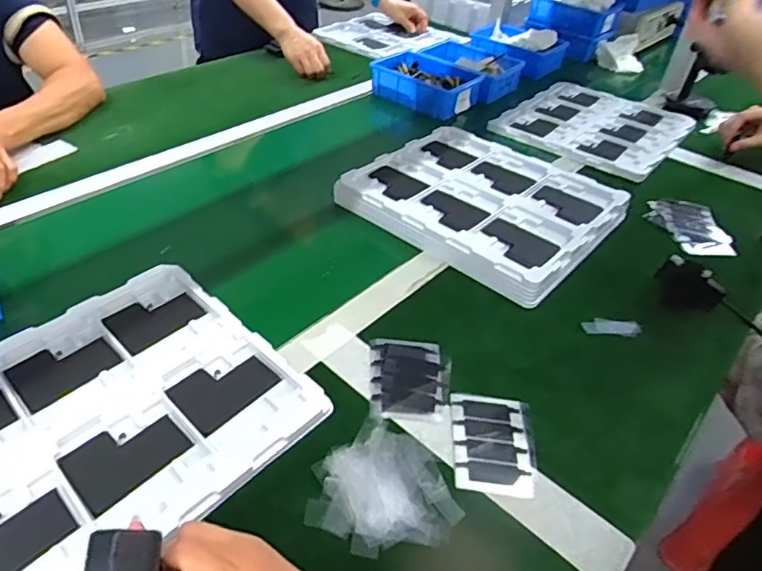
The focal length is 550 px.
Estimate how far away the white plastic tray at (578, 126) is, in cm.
103.6
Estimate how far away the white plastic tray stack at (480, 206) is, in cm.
78.7
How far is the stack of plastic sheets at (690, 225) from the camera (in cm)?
78.3
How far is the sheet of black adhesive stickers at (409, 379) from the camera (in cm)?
55.1
